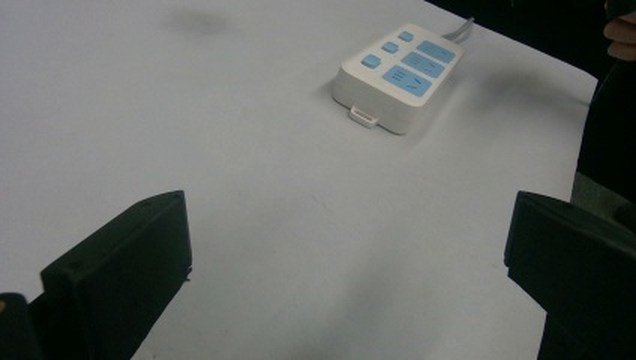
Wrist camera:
Operator: How far away from the viewer does the strip at pixel <398, 74> sit?
1: 26.1 centimetres
2: 15.2 centimetres
3: 44.9 centimetres
4: 8.8 centimetres
Robot: 1: 26.1 centimetres
Operator: How far away from the viewer does the spot at <179, 56> sit?
1: 18.6 centimetres
2: 13.2 centimetres
3: 26.0 centimetres
4: 36.5 centimetres
Robot: 3: 26.0 centimetres
Operator: How far away from the viewer does the spot at <174, 165> sit?
1: 11.0 centimetres
2: 52.4 centimetres
3: 31.1 centimetres
4: 18.5 centimetres
Robot: 4: 18.5 centimetres
Operator: How far away from the viewer does the spot at <485, 74> sit?
1: 76.5 centimetres
2: 37.6 centimetres
3: 18.5 centimetres
Robot: 2: 37.6 centimetres
Operator: How far away from the viewer does the spot at <120, 48> sit?
1: 25.0 centimetres
2: 17.6 centimetres
Robot: 1: 25.0 centimetres
Operator: How far away from the viewer does the spot at <405, 164> sit?
1: 23.3 centimetres
2: 32.8 centimetres
Robot: 1: 23.3 centimetres
Operator: Range to the spot at <540, 191>?
1: 24.8 centimetres
2: 45.0 centimetres
Robot: 1: 24.8 centimetres
Operator: Work out how far the spot at <23, 140> is from the camera's viewpoint.
1: 10.4 centimetres
2: 17.4 centimetres
3: 6.2 centimetres
4: 3.7 centimetres
Robot: 2: 17.4 centimetres
